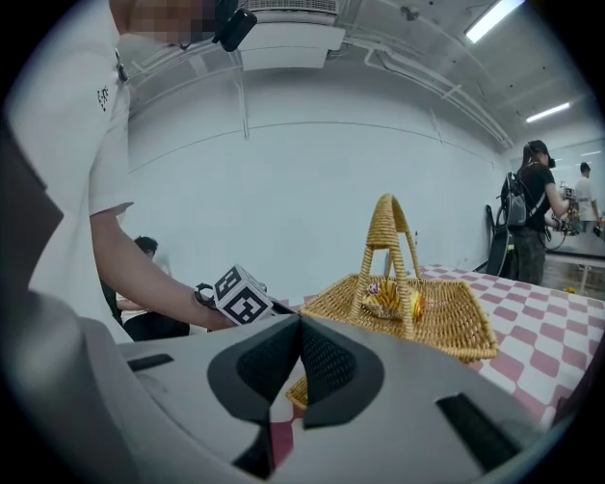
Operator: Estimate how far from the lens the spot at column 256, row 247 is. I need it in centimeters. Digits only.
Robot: 121.7
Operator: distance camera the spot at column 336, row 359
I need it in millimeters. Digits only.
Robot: 64
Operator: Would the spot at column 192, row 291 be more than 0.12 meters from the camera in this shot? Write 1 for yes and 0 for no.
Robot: 1
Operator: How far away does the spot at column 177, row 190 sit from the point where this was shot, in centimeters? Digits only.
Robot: 110.9
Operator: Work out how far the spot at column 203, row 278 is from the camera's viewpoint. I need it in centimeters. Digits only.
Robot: 119.2
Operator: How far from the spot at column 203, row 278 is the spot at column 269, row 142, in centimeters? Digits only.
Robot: 140.0
